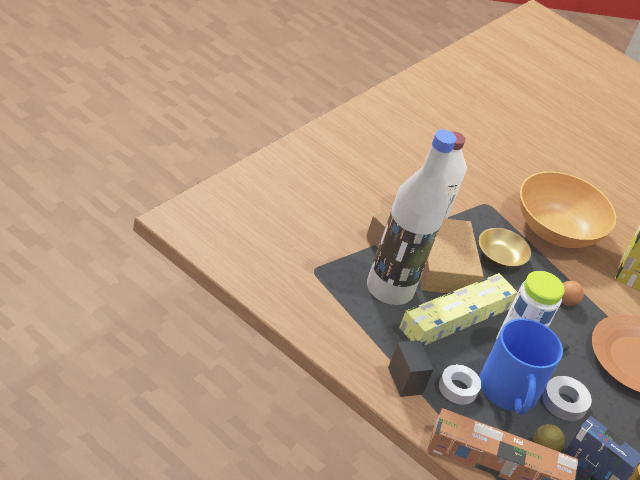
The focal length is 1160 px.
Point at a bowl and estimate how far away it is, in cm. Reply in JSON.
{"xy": [566, 209], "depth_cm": 201.3}
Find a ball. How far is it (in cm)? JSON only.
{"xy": [550, 437], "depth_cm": 158.6}
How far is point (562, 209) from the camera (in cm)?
201.3
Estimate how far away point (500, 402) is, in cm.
165.5
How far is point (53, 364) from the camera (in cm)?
271.6
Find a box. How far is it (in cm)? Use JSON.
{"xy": [452, 259], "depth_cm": 179.9}
